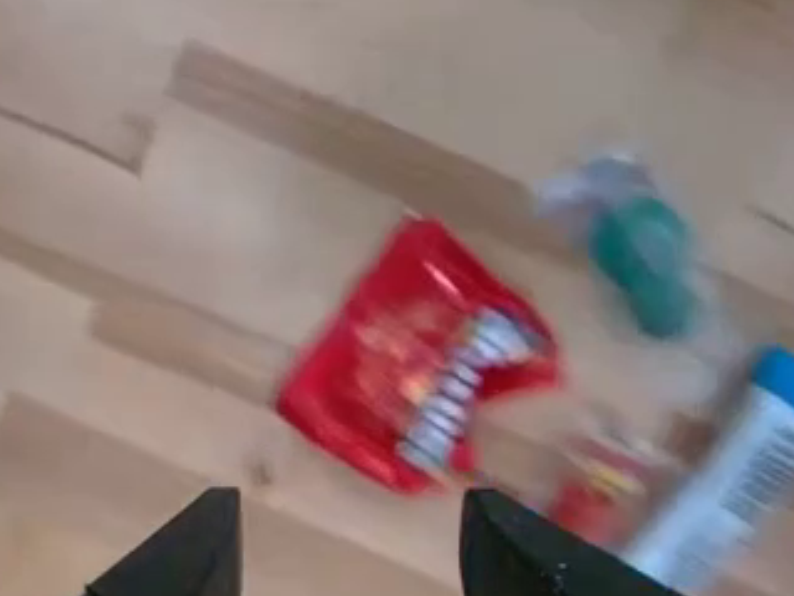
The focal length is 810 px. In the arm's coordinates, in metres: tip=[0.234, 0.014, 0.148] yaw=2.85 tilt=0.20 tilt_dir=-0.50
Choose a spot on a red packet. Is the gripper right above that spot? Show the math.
Red packet: pixel (413, 356)
Where the gripper would land: (428, 309)
Gap right in the picture ~ -0.004 m
Gap up in the picture ~ -0.015 m
Picture right, in the arm's axes = (cos(yaw), sin(yaw)) = (cos(2.85), sin(2.85)) = (-0.958, 0.287)
Picture up, in the arm's axes = (-sin(yaw), cos(yaw)) = (-0.287, -0.958)
Move = gap right * picture right + gap up * picture up = -0.004 * (-0.958, 0.287) + (-0.015) * (-0.287, -0.958) = (0.008, 0.013) m
Goal = tip + move = (0.234, 0.014) + (0.008, 0.013) = (0.242, 0.027) m
Length of the move = sqrt(0.008**2 + 0.013**2) = 0.015 m
Lined up (within 0.02 m)? 0.015 < 0.02, so yes
